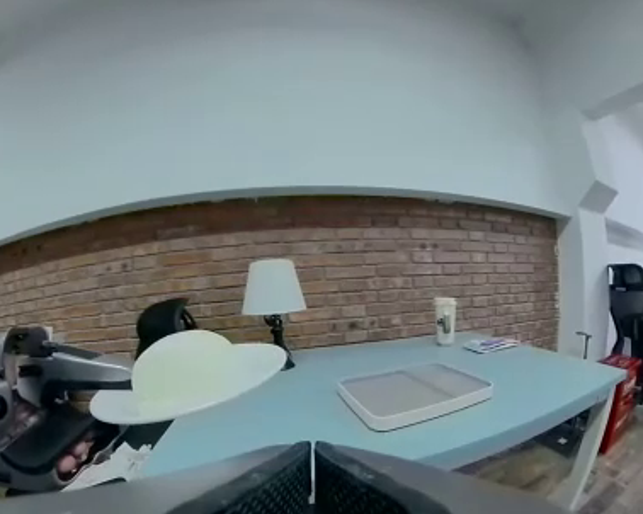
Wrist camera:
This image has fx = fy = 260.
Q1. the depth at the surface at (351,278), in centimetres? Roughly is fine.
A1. 118

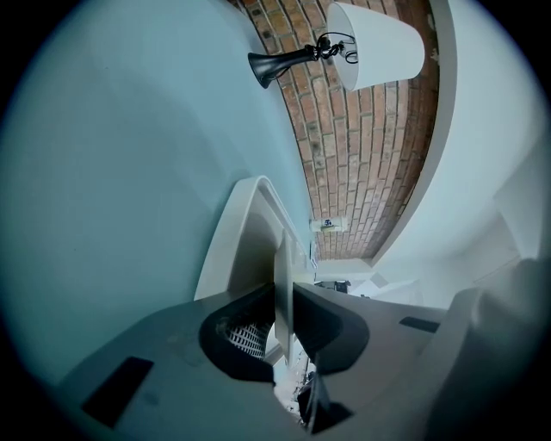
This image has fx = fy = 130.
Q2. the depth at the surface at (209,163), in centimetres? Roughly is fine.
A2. 11

